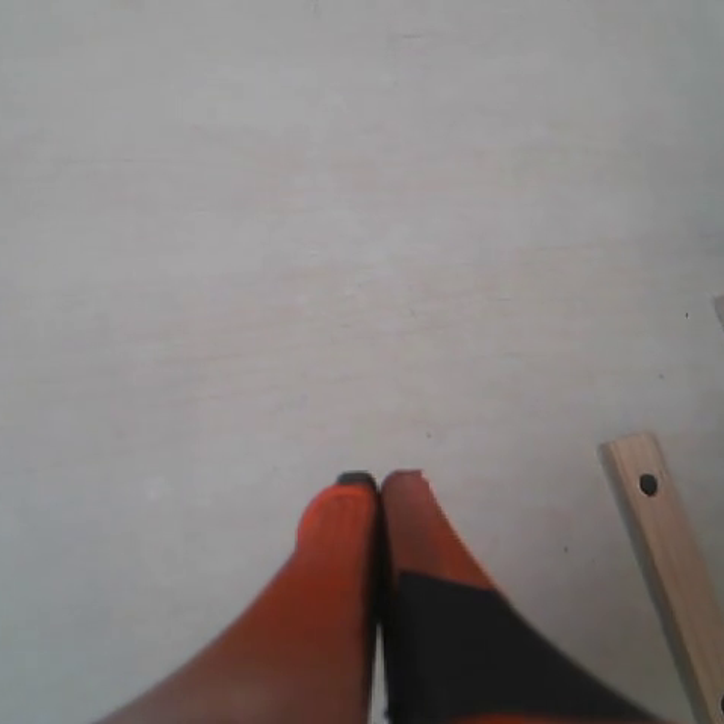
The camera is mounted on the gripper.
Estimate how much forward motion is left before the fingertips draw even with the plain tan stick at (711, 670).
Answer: Approx. 10.0 centimetres.
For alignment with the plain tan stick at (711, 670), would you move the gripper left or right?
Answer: Going by the photo, right.
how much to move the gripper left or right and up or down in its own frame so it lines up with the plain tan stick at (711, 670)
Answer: Move the gripper 11.4 centimetres right and 12.9 centimetres down.
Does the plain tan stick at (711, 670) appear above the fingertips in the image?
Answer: No.
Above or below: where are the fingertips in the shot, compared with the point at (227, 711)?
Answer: The fingertips appear above the point at (227, 711) in the shot.
